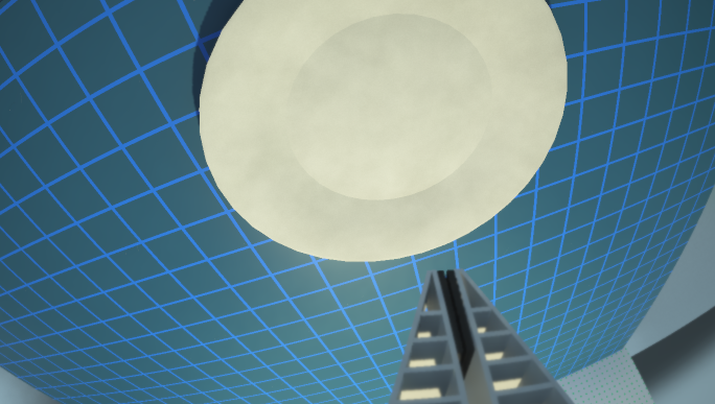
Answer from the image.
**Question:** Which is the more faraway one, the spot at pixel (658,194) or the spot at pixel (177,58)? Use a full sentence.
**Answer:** Measured from the camera, the farther of the spot at pixel (658,194) and the spot at pixel (177,58) is the spot at pixel (658,194).

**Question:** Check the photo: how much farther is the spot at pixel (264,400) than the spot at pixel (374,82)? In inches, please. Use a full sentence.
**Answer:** In this image, the spot at pixel (264,400) is behind the spot at pixel (374,82) by roughly 12.9 in.

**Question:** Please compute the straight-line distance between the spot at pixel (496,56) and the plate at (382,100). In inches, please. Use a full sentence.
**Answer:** The actual distance between the spot at pixel (496,56) and the plate at (382,100) is close to 3.5 in.

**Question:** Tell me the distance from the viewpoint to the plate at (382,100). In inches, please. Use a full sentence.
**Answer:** The z-distance from the camera to the plate at (382,100) is 10.7 in.

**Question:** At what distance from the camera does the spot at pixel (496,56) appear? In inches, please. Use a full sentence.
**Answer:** Measured from the camera, the spot at pixel (496,56) is 10.1 in away.

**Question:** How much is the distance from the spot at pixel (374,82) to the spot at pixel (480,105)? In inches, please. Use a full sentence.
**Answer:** A straight line from the spot at pixel (374,82) to the spot at pixel (480,105) would be 3.4 in long.

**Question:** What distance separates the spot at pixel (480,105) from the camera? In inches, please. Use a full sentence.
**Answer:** The distance from the camera to the spot at pixel (480,105) is 11.3 in.

